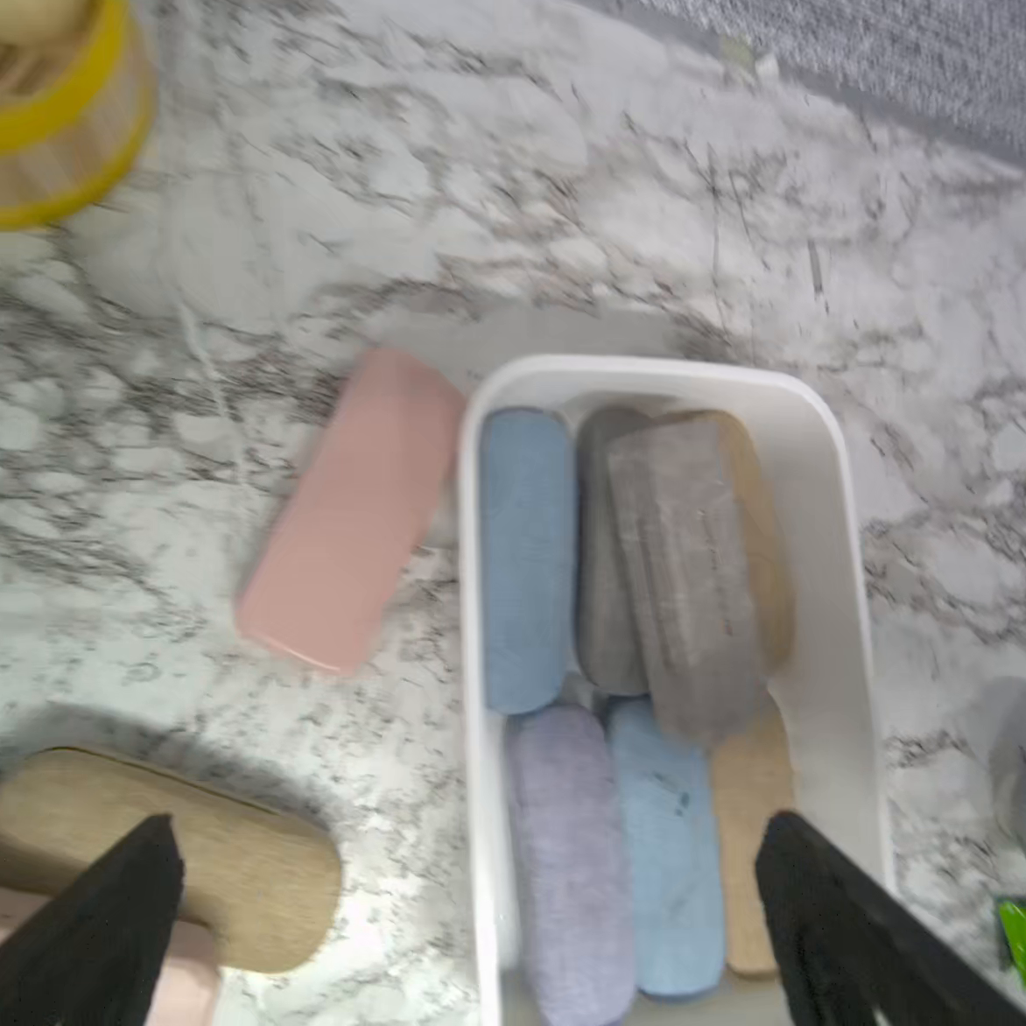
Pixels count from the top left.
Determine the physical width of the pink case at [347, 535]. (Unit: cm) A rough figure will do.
7
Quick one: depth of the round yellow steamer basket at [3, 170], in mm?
263
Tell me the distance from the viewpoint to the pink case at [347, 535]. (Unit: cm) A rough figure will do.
30
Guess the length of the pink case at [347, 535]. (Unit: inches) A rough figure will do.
6
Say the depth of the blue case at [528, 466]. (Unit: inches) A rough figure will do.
12
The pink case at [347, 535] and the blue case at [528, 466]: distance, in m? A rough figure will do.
0.10
